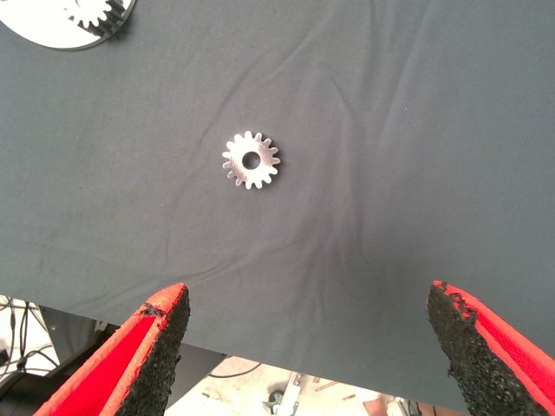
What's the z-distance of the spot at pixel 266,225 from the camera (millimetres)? About 334 mm
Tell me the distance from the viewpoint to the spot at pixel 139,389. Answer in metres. About 0.065 m
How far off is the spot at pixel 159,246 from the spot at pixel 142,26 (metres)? About 0.207 m
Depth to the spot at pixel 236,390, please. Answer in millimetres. About 1459 mm
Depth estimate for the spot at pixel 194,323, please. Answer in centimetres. About 35.1 cm
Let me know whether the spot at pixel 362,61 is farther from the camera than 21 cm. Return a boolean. True
